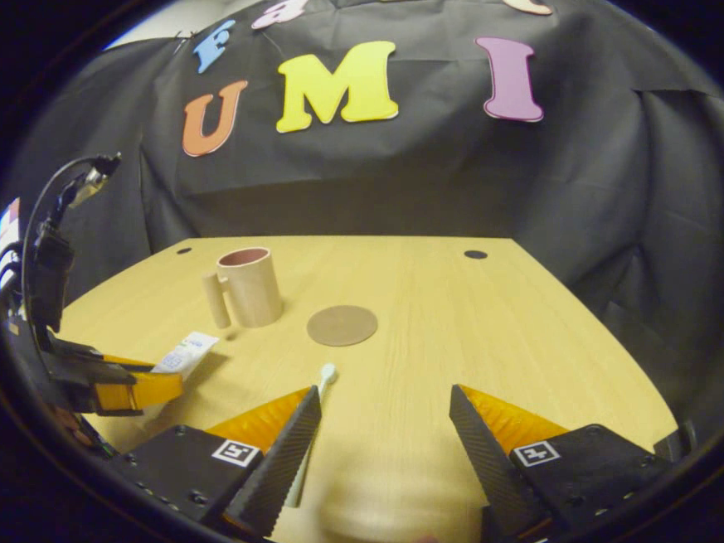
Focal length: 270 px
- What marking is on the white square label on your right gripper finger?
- A black-and-white square tag pattern
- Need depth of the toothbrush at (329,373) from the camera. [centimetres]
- Roughly 26.1 cm
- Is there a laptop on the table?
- No, there isn't.
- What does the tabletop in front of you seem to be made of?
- It seems to be made of light-coloured wood or a wood-look laminate.
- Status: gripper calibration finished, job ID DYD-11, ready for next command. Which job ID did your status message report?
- DYD-11
